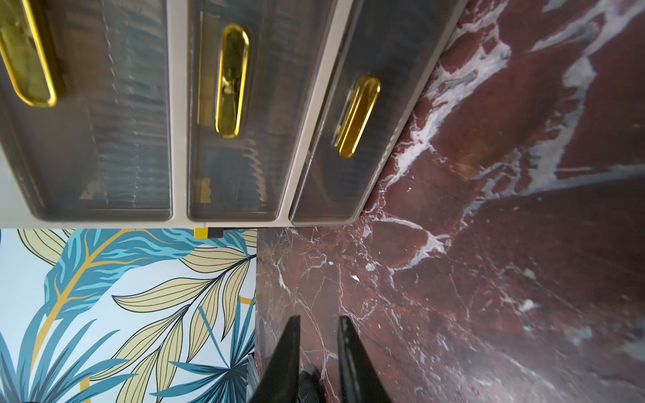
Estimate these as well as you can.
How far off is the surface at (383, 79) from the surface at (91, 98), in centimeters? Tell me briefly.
Just about 17.1cm.

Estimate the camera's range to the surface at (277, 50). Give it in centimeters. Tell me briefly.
I'd estimate 12.4cm.

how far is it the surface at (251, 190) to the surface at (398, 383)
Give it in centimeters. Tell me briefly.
My estimate is 18.6cm.

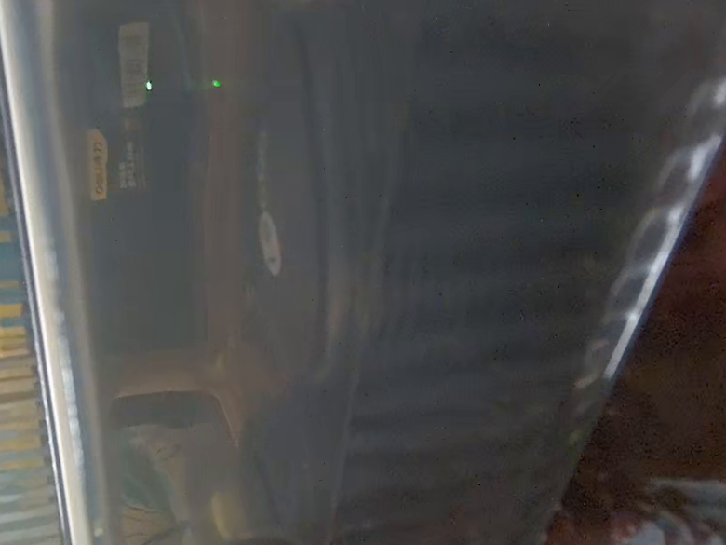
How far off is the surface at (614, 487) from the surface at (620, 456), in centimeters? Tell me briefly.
Just about 0.5cm.

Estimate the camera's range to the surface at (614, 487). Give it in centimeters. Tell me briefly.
I'd estimate 10.4cm.

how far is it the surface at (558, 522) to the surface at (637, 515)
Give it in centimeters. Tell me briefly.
My estimate is 1.8cm.

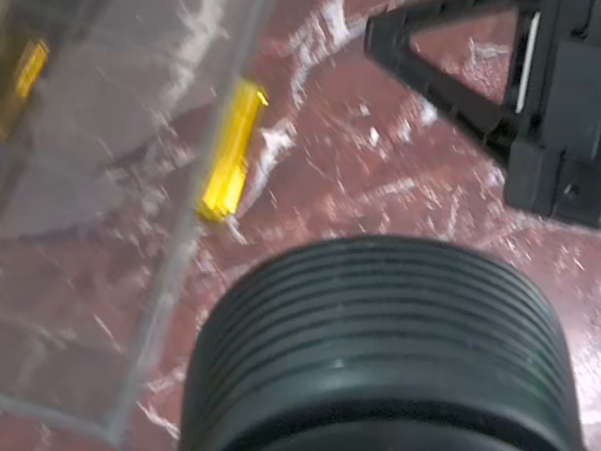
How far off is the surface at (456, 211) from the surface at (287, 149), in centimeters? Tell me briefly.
Just about 10.1cm.

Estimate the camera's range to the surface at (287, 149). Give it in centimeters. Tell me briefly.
I'd estimate 34.9cm.

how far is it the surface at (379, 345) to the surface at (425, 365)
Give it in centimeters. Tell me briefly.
My estimate is 0.6cm.

